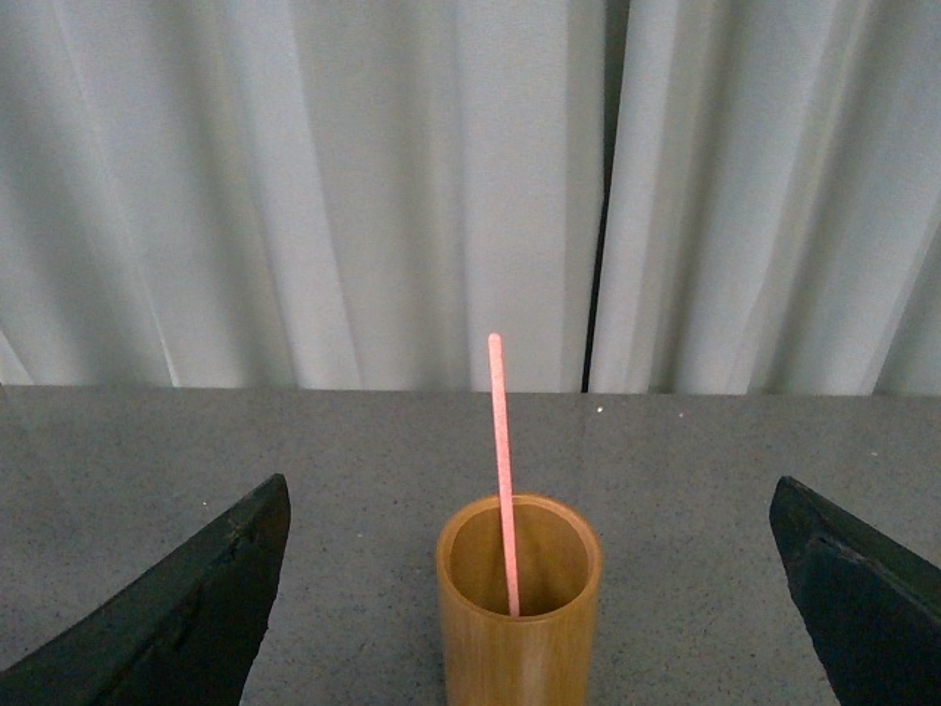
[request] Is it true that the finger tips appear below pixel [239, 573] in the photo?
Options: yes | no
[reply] no
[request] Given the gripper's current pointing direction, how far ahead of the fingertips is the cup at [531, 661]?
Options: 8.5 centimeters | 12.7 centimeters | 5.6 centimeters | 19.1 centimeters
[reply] 8.5 centimeters
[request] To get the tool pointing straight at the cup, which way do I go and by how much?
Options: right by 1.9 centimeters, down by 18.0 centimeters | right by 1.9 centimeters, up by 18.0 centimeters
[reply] right by 1.9 centimeters, down by 18.0 centimeters
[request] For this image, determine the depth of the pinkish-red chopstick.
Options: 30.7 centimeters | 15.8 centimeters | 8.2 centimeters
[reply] 30.7 centimeters
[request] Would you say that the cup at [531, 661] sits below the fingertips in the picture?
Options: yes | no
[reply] yes
